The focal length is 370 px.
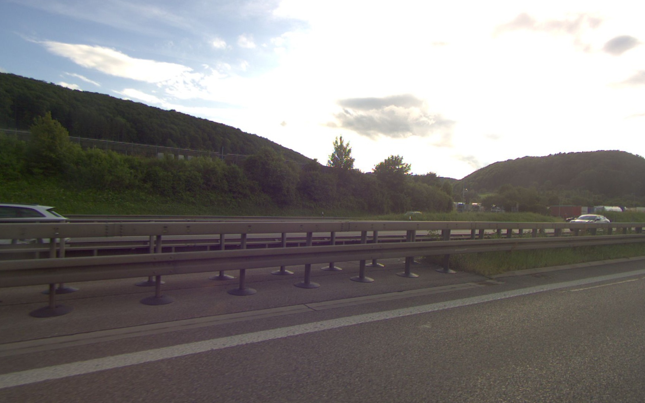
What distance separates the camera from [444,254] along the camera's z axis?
9.21m

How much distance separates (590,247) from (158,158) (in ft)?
121

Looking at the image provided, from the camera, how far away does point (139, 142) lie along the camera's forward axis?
42.1m

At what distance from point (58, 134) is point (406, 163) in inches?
1858

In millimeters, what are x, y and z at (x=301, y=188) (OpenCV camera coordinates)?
(-2858, -1632, 48988)

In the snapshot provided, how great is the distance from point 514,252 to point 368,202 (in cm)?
4488

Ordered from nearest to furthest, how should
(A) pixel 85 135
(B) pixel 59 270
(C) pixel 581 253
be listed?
(B) pixel 59 270, (C) pixel 581 253, (A) pixel 85 135

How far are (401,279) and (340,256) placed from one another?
1605 millimetres

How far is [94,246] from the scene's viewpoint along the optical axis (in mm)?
6230

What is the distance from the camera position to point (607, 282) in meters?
8.11

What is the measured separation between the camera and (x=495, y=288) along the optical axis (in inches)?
286

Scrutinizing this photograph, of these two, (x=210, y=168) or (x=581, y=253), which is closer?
(x=581, y=253)

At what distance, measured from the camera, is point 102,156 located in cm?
3330

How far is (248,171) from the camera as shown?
144 feet

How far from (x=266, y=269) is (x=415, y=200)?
56.7 m

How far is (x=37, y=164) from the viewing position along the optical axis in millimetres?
32142

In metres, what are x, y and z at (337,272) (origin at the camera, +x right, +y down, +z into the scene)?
(0.32, 1.48, 7.94)

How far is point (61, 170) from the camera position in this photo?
33588 millimetres

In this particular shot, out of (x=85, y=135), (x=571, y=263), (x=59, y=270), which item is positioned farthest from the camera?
(x=85, y=135)

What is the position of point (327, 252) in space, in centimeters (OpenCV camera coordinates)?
(10, 91, 679)

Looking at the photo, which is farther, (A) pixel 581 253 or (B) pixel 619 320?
(A) pixel 581 253

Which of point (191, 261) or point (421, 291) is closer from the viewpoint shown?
point (191, 261)

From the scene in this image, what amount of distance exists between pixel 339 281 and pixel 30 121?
36071 mm
